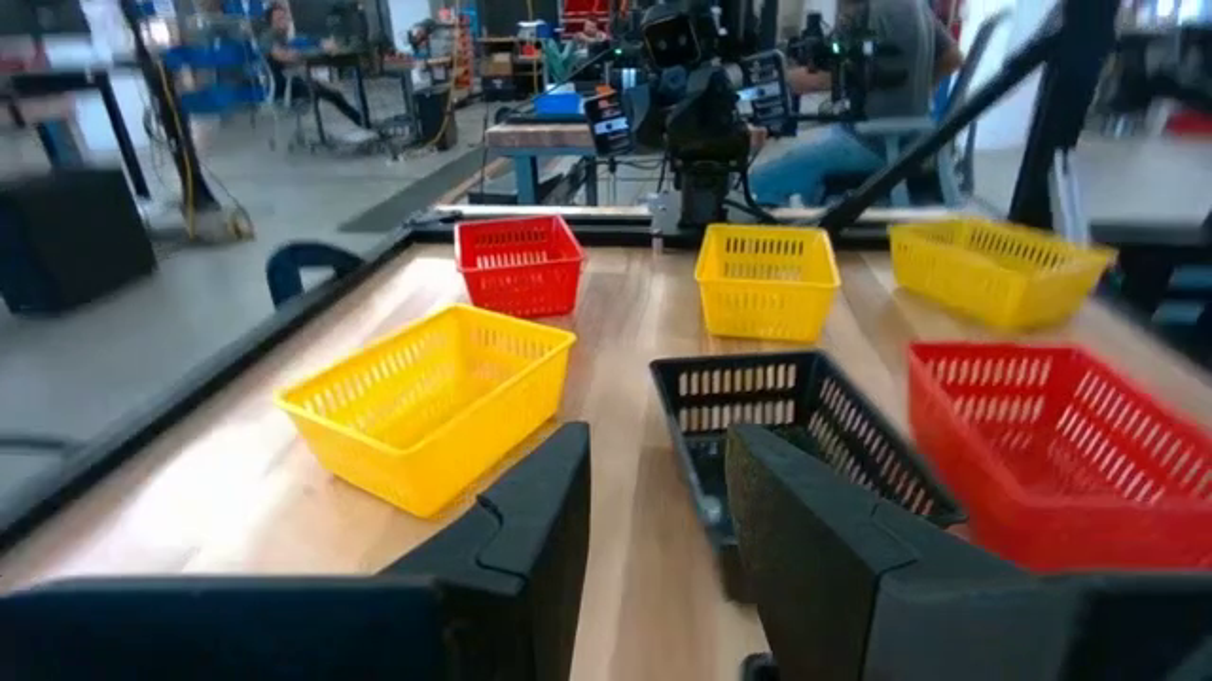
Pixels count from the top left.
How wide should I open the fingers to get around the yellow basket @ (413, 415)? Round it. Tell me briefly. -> That'd be about 17 centimetres.
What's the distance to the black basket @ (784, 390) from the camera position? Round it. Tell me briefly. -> I'd say 40 centimetres.
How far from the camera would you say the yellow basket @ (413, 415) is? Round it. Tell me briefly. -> Its depth is about 43 centimetres.
